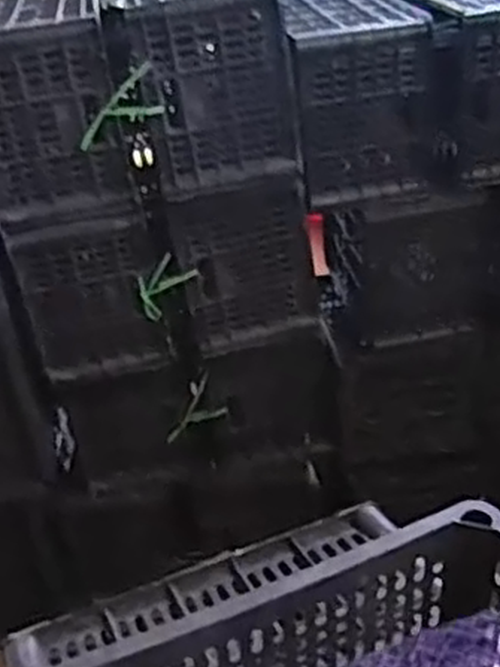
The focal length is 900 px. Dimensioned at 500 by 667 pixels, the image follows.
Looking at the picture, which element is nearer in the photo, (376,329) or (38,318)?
(38,318)

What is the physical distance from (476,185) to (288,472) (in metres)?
0.65

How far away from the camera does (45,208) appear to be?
1.44 m

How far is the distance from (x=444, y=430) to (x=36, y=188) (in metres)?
0.89

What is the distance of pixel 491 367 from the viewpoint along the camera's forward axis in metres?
1.75

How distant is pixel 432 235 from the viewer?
1.60m

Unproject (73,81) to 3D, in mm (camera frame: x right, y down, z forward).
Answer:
(-255, -364, 1349)

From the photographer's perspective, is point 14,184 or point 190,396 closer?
point 14,184

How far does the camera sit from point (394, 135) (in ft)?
4.96

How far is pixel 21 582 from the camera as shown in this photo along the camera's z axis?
1785 mm

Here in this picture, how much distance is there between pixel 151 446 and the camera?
1.70 meters

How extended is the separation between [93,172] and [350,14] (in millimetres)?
528

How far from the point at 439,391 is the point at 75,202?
76.4cm

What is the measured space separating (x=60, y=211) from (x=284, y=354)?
464 mm

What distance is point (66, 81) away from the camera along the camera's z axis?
1.34 meters

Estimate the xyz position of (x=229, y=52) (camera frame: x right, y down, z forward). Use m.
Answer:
(-0.030, -0.411, 1.365)

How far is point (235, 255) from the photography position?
1.51m

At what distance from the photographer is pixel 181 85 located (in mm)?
1358

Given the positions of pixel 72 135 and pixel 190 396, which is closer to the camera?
pixel 72 135

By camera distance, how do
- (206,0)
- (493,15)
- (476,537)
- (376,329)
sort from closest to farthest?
(476,537) < (206,0) < (493,15) < (376,329)

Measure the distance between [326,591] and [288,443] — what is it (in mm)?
1068

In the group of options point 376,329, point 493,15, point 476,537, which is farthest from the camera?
point 376,329

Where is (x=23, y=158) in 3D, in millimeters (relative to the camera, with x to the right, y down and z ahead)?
(-343, -262, 1401)
